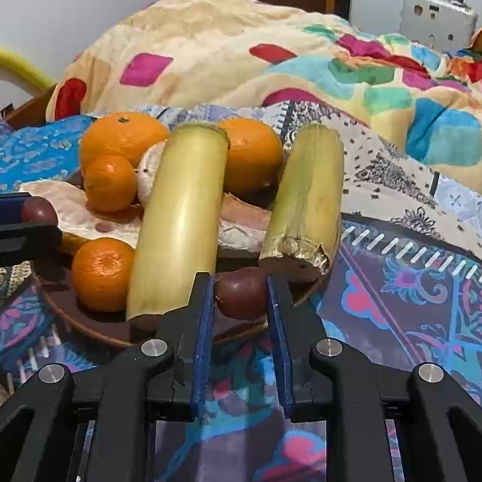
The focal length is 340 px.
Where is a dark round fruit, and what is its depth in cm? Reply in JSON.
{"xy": [241, 290], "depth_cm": 11.4}
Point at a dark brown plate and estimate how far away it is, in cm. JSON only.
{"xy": [112, 329], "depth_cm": 13.9}
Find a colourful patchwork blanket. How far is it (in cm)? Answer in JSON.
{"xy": [460, 107], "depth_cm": 43.7}
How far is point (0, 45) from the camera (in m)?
0.968
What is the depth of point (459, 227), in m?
0.202
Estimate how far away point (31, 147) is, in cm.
31.2
